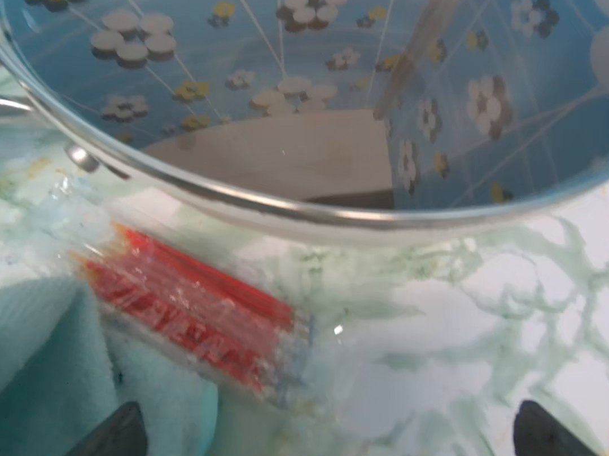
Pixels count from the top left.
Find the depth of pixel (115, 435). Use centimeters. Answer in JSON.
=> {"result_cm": 8.5}
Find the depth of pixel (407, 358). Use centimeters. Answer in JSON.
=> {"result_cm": 17.5}
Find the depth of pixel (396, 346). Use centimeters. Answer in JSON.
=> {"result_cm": 17.8}
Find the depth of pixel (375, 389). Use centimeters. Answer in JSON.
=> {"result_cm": 16.7}
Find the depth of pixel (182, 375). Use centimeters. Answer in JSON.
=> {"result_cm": 15.8}
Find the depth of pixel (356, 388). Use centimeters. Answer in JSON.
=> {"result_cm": 16.7}
